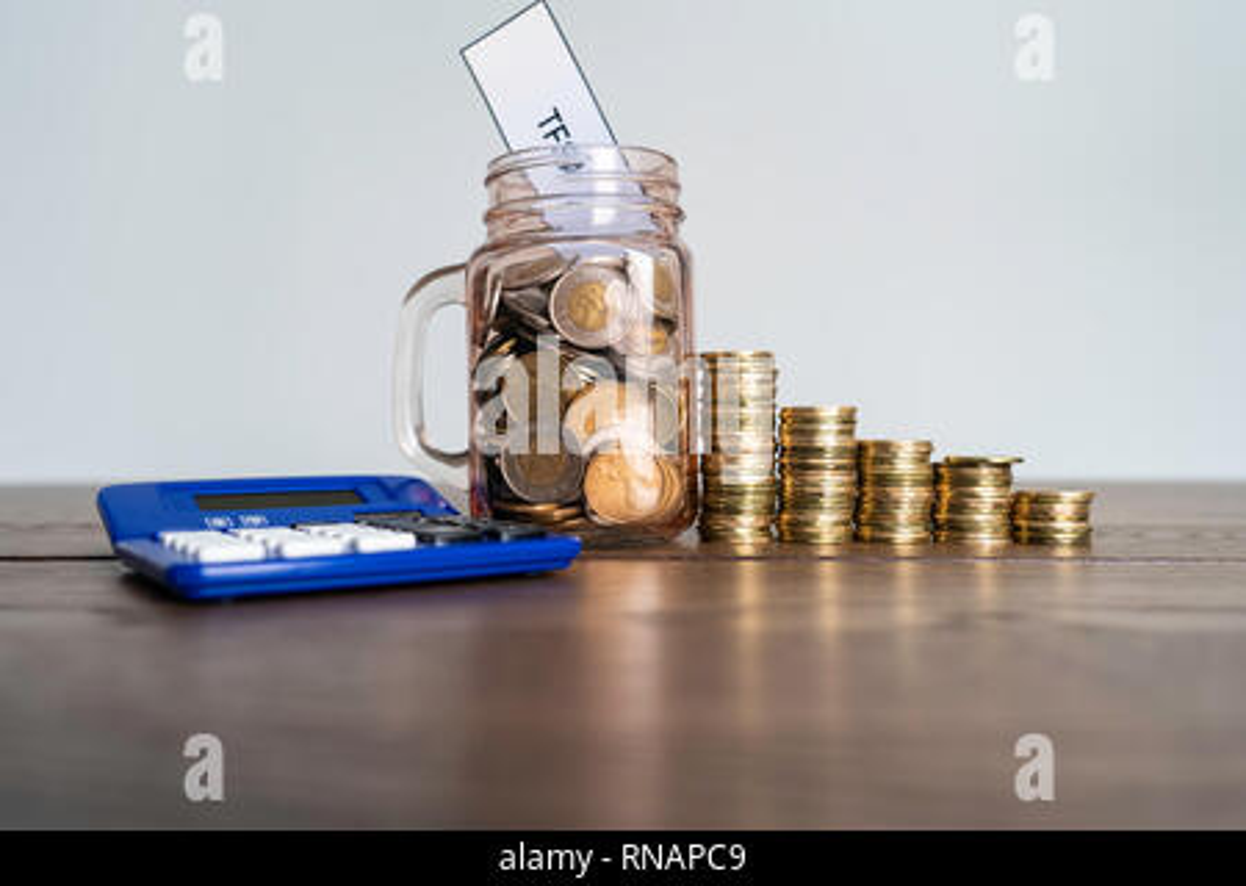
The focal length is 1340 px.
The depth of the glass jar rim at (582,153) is 45.1 cm.
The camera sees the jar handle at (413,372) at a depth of 48.1 cm.
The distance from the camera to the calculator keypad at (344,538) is 35.5 cm.
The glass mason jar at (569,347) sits 42.8 cm from the camera.
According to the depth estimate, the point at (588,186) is 45.5 cm from the camera.
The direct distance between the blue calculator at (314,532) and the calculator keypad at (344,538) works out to 2.0 cm.
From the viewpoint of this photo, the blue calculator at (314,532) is 37.1 cm away.
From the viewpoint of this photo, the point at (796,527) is 44.6 cm away.
